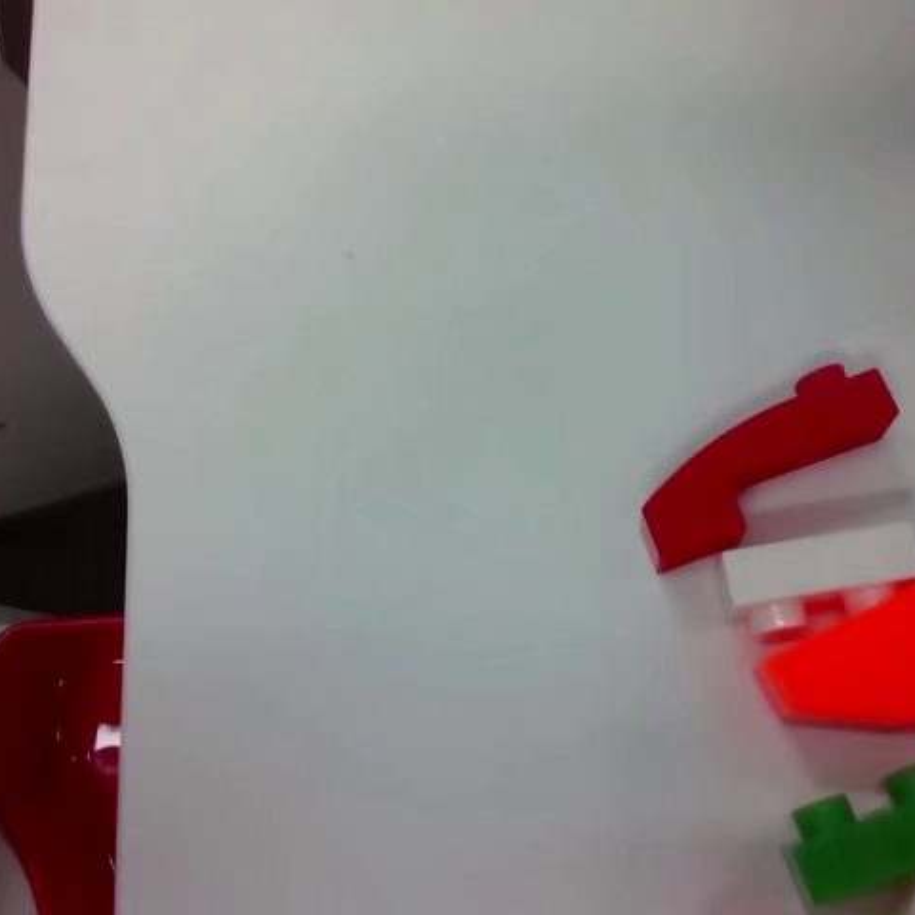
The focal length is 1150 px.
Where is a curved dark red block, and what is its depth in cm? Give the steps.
Position in the image: (765, 464)
Edges: (652, 548), (881, 376)
Size in pixels = √((881 - 652)² + (548 - 376)²) = 286 px
Physical size ≈ 4.9 cm
Depth = focal length · physical size / size in pixels = 1150 · 4.9 / 286 = 19.7 cm
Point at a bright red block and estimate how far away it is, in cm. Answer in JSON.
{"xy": [877, 658], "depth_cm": 18.7}
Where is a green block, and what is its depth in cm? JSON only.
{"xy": [896, 832], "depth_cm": 18.0}
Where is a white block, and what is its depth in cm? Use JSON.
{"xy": [822, 569], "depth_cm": 19.2}
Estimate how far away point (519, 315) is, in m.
0.23
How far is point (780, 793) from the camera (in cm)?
19.5
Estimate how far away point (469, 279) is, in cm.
22.9
